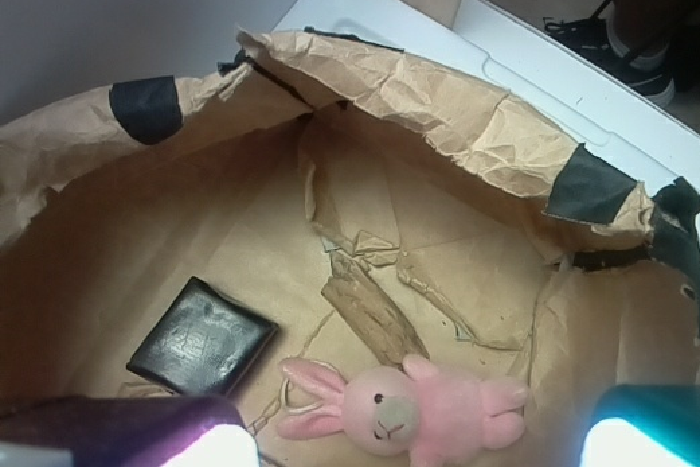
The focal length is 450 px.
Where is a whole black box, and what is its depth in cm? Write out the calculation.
Location: (206, 334)
Endpoints: (161, 316), (244, 378)
Span in the image = sqrt((244 - 161)^2 + (378 - 316)^2) = 104 px
Physical span: about 4.4 cm
Depth = focal length * physical span / span in the image = 450 * 4.4 / 104 = 19.0 cm
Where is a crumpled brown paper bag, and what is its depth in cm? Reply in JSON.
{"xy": [444, 123], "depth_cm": 12.9}
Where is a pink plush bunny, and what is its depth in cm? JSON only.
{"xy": [410, 412], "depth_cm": 18.4}
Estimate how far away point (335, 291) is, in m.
0.21
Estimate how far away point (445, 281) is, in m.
0.23
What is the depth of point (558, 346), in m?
0.21
